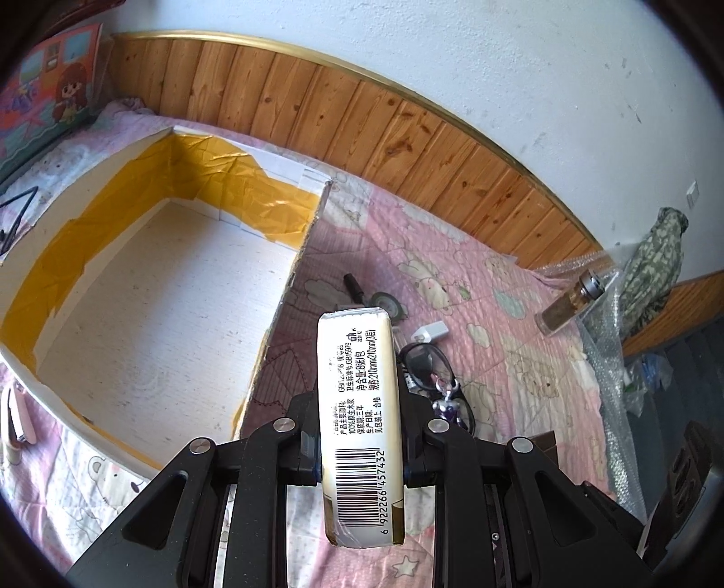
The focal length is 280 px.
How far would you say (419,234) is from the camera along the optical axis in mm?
540

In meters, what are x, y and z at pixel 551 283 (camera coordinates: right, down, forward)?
(0.588, -0.048, 0.705)

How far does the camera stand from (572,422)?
1.340 ft

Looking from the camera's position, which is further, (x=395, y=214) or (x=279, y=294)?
(x=395, y=214)

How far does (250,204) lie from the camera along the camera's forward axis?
12.43 inches

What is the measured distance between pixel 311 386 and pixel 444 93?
56.2 centimetres

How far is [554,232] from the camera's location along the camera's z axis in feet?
2.028

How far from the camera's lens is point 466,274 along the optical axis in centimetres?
52.1

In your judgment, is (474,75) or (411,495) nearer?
(411,495)

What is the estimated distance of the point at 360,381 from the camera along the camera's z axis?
0.251ft

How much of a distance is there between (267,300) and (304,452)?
0.247m

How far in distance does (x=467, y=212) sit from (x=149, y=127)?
759 mm

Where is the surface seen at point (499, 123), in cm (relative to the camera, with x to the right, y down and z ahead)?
(29.8, -37.1, 44.9)

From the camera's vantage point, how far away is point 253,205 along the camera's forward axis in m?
0.315

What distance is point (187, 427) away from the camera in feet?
0.614

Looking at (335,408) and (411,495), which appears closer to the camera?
(335,408)

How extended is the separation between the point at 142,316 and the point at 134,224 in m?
0.130
